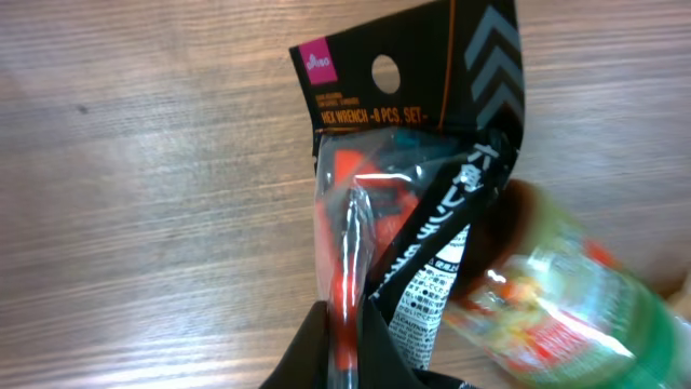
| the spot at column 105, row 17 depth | 15.1 centimetres |
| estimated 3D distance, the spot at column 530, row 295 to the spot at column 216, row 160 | 14.3 centimetres |
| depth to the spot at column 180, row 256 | 17.3 centimetres |
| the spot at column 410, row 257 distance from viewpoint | 8.9 centimetres |
